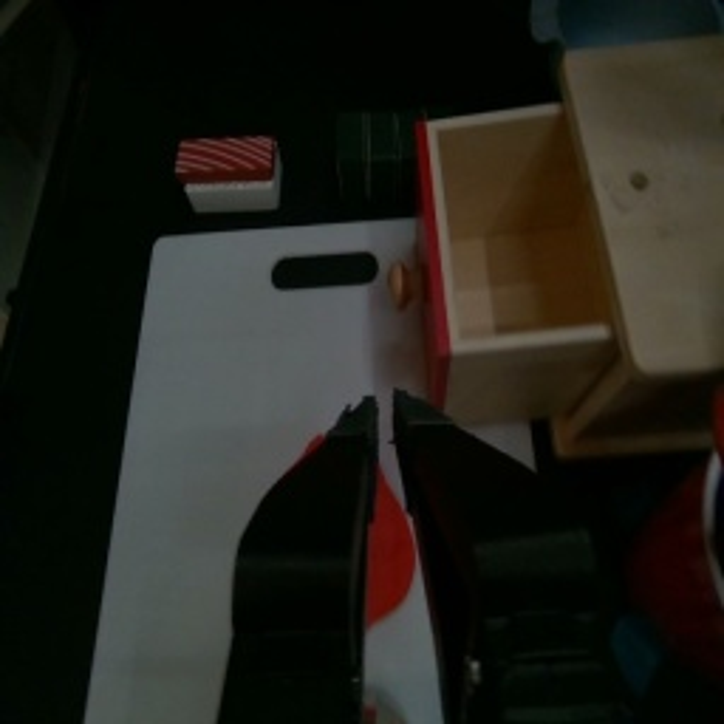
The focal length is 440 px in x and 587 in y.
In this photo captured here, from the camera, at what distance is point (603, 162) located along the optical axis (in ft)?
0.76

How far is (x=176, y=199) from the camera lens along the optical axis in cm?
38.8

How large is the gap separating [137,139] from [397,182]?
25.3 centimetres

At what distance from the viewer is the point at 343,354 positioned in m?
0.32

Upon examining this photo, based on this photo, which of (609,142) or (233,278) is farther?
(233,278)

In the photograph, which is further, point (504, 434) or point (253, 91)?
point (253, 91)

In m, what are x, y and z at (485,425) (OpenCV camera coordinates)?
(0.083, 0.032, 0.297)

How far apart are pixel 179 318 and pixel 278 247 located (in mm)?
87

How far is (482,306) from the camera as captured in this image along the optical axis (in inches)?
12.71

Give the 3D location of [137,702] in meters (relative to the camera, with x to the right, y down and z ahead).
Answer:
(-0.129, 0.146, 0.251)

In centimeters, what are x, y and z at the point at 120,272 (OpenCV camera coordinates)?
(-19.9, -5.5, 36.2)

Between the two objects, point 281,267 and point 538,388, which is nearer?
point 538,388

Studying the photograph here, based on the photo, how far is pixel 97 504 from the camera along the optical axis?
0.29 metres

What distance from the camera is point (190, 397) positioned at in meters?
0.31

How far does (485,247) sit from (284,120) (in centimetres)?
21.4

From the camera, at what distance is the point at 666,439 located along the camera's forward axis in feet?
0.90

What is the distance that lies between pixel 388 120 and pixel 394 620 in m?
0.28

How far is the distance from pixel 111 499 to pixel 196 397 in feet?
0.24

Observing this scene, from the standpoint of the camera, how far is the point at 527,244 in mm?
337

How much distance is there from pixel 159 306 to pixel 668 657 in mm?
377

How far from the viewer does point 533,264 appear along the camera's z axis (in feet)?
1.09
